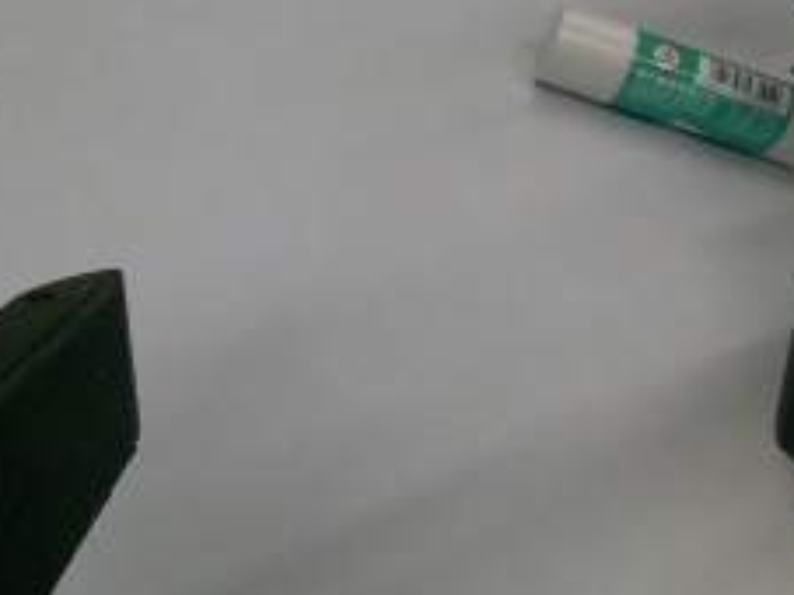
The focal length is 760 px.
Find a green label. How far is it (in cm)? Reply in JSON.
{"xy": [690, 89], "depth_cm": 24.4}
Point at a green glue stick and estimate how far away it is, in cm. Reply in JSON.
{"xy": [606, 61], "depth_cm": 24.2}
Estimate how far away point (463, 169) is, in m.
0.230
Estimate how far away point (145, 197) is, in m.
0.200
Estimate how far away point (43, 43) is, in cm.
22.0
